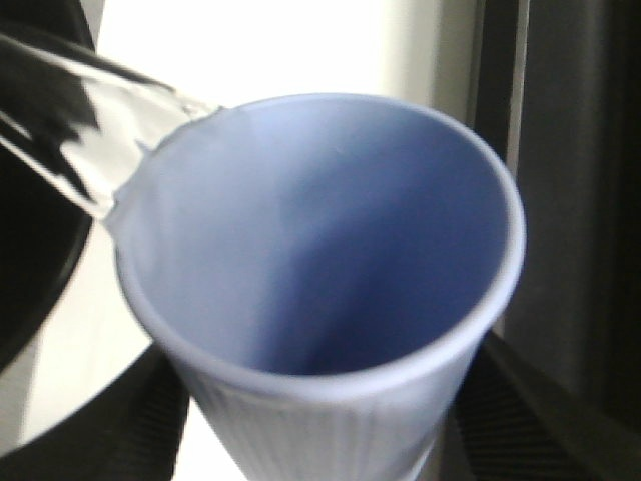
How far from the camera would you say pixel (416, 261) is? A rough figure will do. The depth is 14 cm.
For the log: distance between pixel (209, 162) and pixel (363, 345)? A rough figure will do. 9 cm
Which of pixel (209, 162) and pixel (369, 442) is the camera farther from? Pixel (209, 162), I'd say.
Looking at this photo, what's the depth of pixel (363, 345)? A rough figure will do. About 18 cm from the camera.
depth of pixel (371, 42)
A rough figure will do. It's about 39 cm away.
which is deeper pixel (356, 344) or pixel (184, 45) That's pixel (184, 45).
